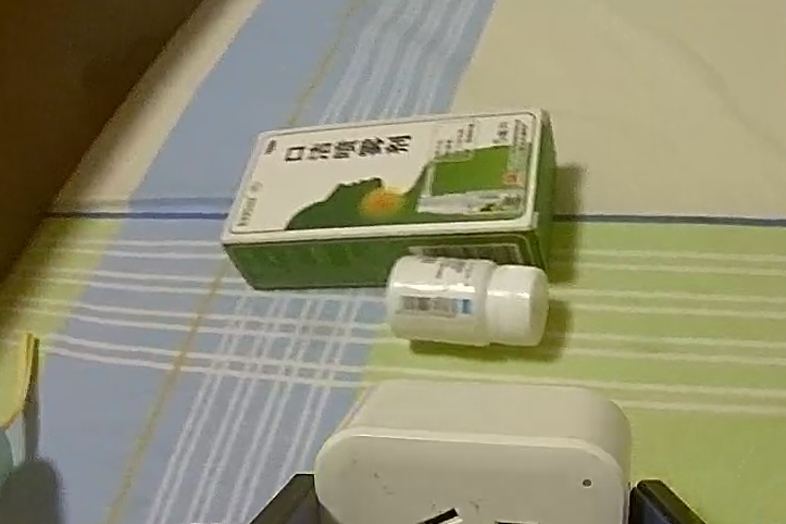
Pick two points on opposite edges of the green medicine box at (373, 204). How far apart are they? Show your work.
Actual span ≈ 11.8 cm
Edges: (227, 218), (552, 188)
Apparent span = √((552 - 227)² + (218 - 188)²) = 326 px
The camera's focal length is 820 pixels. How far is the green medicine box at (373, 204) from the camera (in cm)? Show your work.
Depth = focal length · actual span / apparent span = 820 · 11.8 / 326 = 29.7 cm
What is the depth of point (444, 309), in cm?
25.2
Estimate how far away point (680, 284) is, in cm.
26.6
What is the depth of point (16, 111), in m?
0.336
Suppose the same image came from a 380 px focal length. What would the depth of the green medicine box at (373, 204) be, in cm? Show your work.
Depth = focal length · actual span / apparent span = 380 · 11.8 / 326 = 13.8 cm
